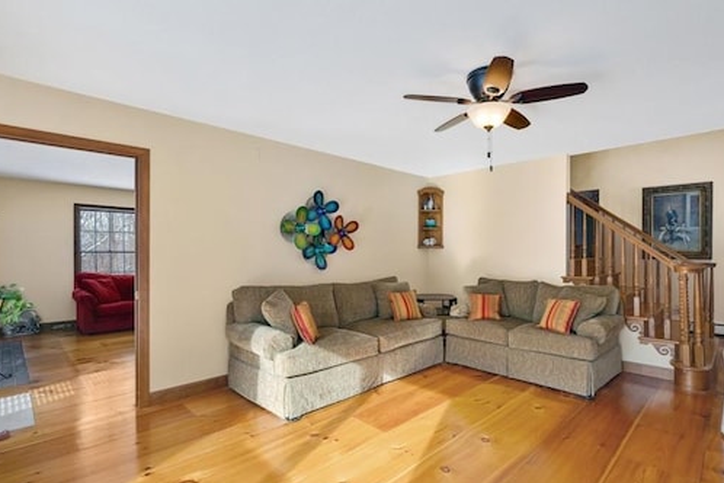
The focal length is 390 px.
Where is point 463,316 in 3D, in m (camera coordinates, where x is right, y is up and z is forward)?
(1.19, -0.88, 4.41)

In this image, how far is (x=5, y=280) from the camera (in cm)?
638

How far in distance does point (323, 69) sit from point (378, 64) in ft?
1.19

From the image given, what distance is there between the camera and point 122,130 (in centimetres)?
330

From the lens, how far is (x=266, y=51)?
7.73 ft

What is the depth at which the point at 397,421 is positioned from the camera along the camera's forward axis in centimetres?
294

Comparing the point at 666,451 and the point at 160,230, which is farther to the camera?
the point at 160,230

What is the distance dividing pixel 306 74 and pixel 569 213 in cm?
351

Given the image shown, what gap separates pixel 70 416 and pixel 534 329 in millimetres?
4106

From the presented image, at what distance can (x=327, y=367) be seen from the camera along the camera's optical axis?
3.25 m

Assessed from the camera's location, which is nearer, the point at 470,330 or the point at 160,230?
the point at 160,230

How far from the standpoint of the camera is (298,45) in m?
2.28

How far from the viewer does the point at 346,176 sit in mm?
4898

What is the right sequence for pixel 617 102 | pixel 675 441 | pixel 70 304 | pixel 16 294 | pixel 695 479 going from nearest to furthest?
pixel 695 479 < pixel 675 441 < pixel 617 102 < pixel 16 294 < pixel 70 304

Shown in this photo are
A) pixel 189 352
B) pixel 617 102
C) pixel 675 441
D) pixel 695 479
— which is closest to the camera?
pixel 695 479

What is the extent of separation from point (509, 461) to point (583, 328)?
168 centimetres

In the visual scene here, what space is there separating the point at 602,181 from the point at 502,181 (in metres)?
2.40

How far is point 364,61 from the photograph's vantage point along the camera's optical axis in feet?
7.96

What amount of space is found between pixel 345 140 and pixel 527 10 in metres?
2.46

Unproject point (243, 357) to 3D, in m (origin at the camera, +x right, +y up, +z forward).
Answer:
(-1.05, -1.04, 3.52)

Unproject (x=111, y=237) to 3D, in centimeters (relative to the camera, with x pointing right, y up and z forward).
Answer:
(-456, 5, 746)

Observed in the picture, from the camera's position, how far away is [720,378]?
3.53 metres
